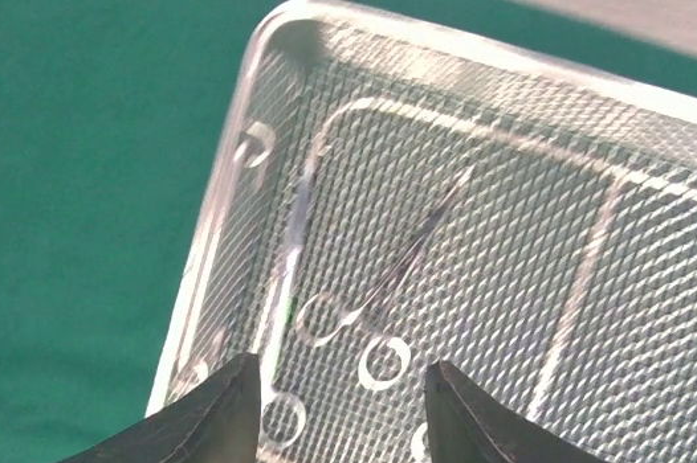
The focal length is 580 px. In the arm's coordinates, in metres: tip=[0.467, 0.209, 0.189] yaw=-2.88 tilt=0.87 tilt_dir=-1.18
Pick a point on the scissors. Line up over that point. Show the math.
Scissors: pixel (345, 315)
Spot straight below the gripper: (390, 331)
Gap right in the image: about -0.025 m
Gap up in the image: about 0.009 m
Image right, in the arm's axes = (cos(yaw), sin(yaw)) = (cos(-2.88), sin(-2.88)) = (-0.966, -0.259)
Image up, in the arm's axes = (-sin(yaw), cos(yaw)) = (0.259, -0.966)
Move = gap right * image right + gap up * image up = -0.025 * (-0.966, -0.259) + 0.009 * (0.259, -0.966) = (0.026, -0.002) m
Target = tip + move = (0.467, 0.209) + (0.026, -0.002) = (0.493, 0.207) m
Length of the move = sqrt(0.026^2 + (-0.002)^2) = 0.026 m
Lined up before moving (within 0.02 m)? 0.026 >= 0.02, so no
